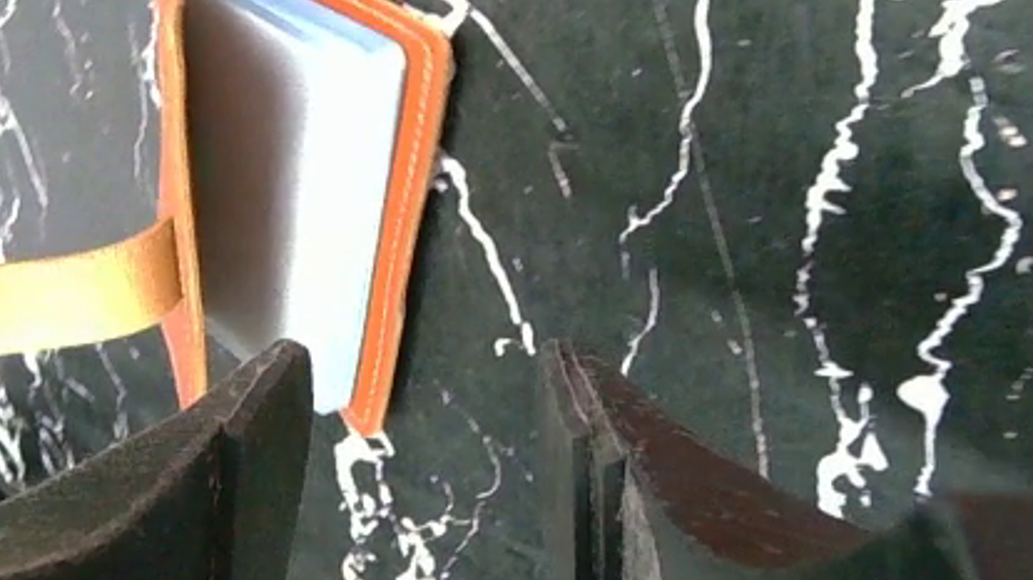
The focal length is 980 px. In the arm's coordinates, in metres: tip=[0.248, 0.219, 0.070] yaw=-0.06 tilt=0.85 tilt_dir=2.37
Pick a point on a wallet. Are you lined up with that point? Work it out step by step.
Wallet: pixel (304, 88)
Spot straight below the gripper: (613, 257)
Error right in the picture ~ -0.063 m
Error up in the picture ~ 0.027 m
Picture right, in the arm's axes = (cos(yaw), sin(yaw)) = (cos(-0.06), sin(-0.06)) = (0.998, -0.060)
Picture up, in the arm's axes = (-sin(yaw), cos(yaw)) = (0.060, 0.998)
Move = error right * picture right + error up * picture up = -0.063 * (0.998, -0.060) + 0.027 * (0.060, 0.998) = (-0.061, 0.031) m
Goal = tip + move = (0.248, 0.219) + (-0.061, 0.031) = (0.187, 0.250) m
Distance to move = sqrt((-0.061)**2 + 0.031**2) = 0.068 m
Lined up (within 0.02 m)? 0.068 >= 0.02, so no
